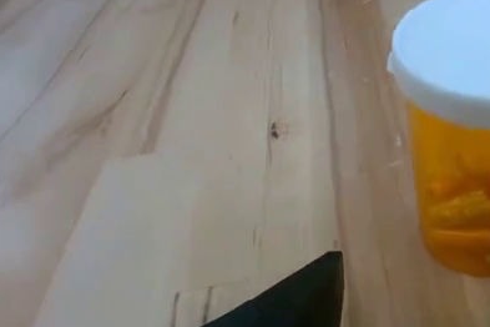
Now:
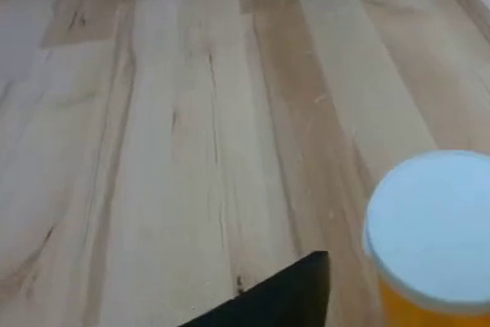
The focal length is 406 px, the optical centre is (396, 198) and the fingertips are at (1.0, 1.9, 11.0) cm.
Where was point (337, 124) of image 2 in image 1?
[380, 16]
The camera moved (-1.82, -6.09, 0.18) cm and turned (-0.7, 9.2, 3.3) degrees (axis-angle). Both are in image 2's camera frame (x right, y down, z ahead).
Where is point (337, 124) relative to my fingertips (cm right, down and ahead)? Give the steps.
In image 1: (380, 16)
Lens distortion: small
With the camera's turn undone = (380, 16) rotated by (0.7, -9.2, -3.3) degrees = (302, 9)
Parallax in y = 9 - 124 = -115 px
Pixels from centre = 9 - 198 = -189 px
Depth = (focal length * move down - pixels from centre * move ahead) / parallax = (406 * (-6.09) - (-189) * 0.18) / (-115) = (-2472.54 - (-34.02)) / (-115) = -2438.52 / (-115) = 21.2 cm
Right of the camera = (x - centre x) * depth / focal length = (337 - 396) * 21.2 / 406 = -3.1 cm
Down from the camera = (y - centre y) * depth / focal length = (124 - 198) * 21.2 / 406 = -3.9 cm
Offset = (right, down, depth) - fingertips = (-3.1, -3.9, 21.2) - (1.0, 1.9, 11.0) = (-4.1, -5.8, 10.2) cm
Between the fingers? no
